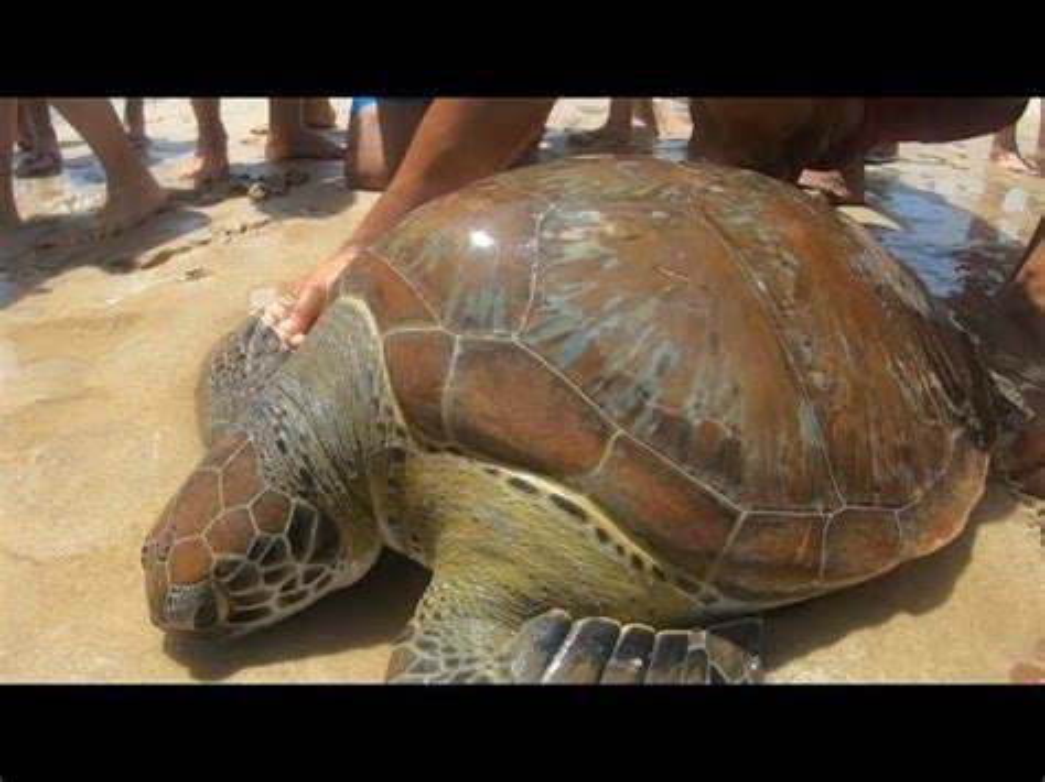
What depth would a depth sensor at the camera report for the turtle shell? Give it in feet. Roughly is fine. 6 feet.
